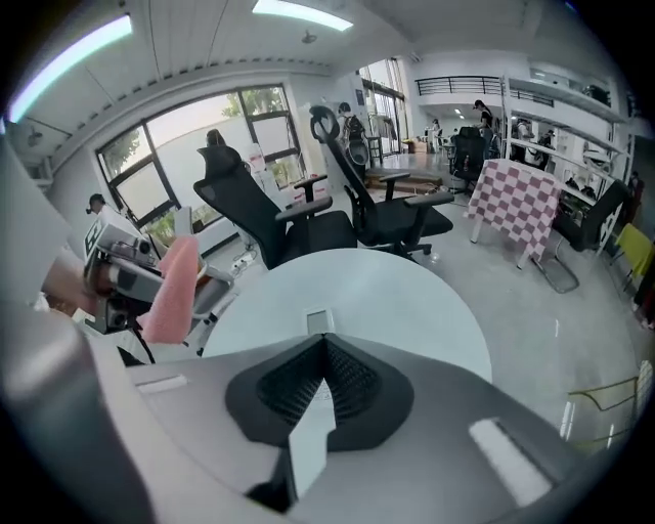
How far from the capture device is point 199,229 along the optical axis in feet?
7.53

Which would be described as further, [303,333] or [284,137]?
[284,137]

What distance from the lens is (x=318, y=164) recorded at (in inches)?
118.54

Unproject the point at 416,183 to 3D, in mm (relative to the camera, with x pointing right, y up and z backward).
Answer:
(1675, 1405, -2491)

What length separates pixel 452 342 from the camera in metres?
0.17

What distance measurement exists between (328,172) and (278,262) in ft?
9.08

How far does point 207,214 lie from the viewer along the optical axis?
2.41 m

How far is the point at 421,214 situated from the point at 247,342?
0.83 meters

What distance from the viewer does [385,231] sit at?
812 mm

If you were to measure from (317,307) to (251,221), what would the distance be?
68.9cm

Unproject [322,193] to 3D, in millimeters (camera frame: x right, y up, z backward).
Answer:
(-74, 1343, -3060)

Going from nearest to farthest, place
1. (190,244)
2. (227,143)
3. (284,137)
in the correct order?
(190,244)
(227,143)
(284,137)

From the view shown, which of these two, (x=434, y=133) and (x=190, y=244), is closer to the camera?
(x=190, y=244)

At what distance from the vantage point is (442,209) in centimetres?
181.3

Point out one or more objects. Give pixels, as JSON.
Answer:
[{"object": "cloth", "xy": [172, 287]}, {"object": "white remote control", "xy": [310, 441]}]

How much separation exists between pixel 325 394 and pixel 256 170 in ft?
8.97

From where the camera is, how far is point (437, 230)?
2.505 ft

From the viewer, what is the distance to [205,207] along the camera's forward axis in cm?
234.1
